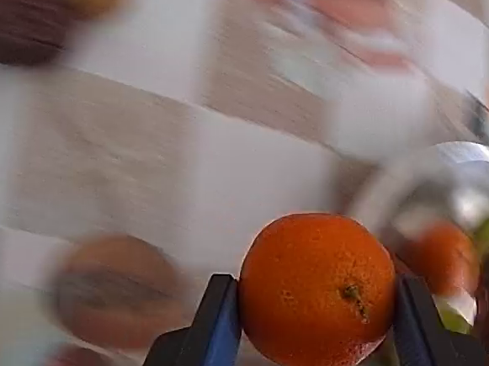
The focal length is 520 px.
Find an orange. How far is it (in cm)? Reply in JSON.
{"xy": [318, 279], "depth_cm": 10.7}
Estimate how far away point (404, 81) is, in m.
0.277
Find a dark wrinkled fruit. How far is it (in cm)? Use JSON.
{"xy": [0, 13], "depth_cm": 13.1}
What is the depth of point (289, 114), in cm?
22.6
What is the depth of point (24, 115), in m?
0.156
